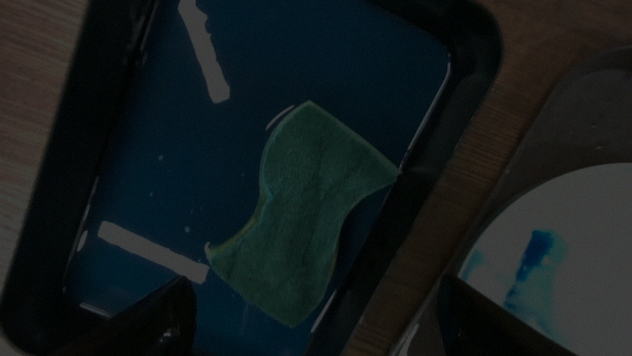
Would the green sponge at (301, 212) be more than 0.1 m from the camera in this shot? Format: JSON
{"value": true}
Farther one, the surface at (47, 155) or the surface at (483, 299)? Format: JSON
{"value": "surface at (47, 155)"}
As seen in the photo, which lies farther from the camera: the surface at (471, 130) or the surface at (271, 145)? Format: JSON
{"value": "surface at (471, 130)"}
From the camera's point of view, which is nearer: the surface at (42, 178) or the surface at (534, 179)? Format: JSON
{"value": "surface at (42, 178)"}
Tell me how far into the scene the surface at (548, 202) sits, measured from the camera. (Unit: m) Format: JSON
{"value_m": 0.202}
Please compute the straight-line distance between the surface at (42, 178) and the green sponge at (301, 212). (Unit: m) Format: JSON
{"value_m": 0.135}
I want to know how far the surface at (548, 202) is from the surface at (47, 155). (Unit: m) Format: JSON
{"value_m": 0.288}
